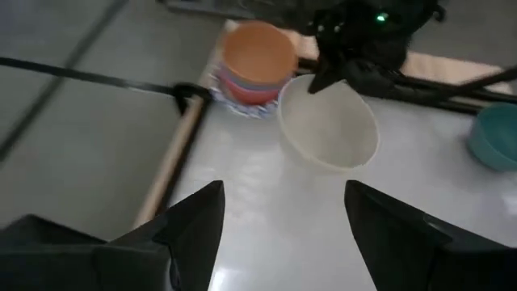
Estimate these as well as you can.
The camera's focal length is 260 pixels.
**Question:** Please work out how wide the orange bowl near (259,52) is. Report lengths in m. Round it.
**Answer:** 0.14m or so.

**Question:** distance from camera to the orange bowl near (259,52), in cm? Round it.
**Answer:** The orange bowl near (259,52) sits about 51cm away.

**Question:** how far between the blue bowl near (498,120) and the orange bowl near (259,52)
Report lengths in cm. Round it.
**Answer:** Around 52cm, point to point.

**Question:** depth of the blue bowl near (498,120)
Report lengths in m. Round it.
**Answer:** It's 0.55m away.

